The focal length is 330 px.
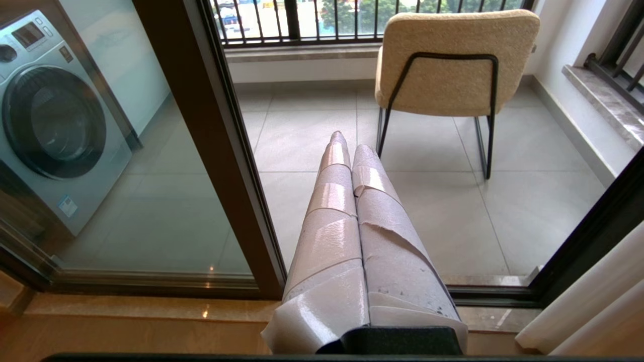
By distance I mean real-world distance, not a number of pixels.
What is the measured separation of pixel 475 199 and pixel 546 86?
114.6 centimetres

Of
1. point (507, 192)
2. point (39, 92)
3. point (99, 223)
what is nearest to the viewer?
point (39, 92)

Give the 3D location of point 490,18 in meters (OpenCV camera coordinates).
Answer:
(0.551, -0.568, 1.074)

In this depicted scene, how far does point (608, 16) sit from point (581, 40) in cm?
15.3

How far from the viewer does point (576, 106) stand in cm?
179.6

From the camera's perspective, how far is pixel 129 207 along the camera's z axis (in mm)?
905

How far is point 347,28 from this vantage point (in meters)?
2.141

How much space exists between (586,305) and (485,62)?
86.1 centimetres

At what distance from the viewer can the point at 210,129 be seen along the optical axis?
2.131ft

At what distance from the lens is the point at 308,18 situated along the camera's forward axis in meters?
2.096

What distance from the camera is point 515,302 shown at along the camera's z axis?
1.163 metres

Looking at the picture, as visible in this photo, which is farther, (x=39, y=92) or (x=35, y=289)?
(x=35, y=289)

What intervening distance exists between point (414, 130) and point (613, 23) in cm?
109.6

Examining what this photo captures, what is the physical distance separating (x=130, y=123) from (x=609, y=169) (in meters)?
1.934

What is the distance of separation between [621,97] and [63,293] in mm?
2617

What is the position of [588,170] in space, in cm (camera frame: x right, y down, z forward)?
(134.5, -9.9, 165.4)

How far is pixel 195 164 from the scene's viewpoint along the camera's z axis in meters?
0.745

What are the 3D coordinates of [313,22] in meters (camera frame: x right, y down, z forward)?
(-0.066, -1.088, 2.116)

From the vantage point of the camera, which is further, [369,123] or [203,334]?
[369,123]

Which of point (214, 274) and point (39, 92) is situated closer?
point (39, 92)

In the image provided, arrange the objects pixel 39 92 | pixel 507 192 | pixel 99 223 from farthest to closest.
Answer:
pixel 507 192 > pixel 99 223 > pixel 39 92

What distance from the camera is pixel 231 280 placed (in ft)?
3.877

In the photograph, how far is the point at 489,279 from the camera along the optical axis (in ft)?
4.172
